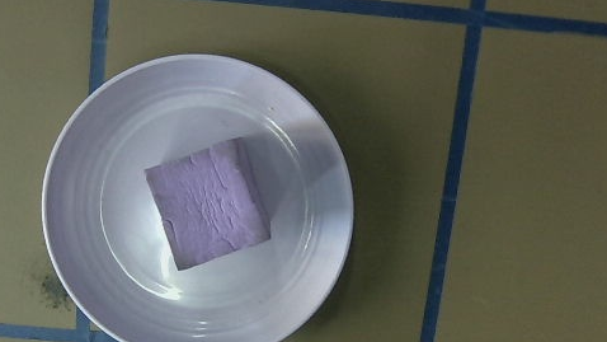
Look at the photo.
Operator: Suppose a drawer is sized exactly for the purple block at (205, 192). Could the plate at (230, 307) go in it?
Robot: No
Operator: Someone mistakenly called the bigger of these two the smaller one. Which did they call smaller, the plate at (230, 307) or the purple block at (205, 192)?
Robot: The plate
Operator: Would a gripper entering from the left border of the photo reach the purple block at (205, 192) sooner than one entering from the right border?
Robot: Yes
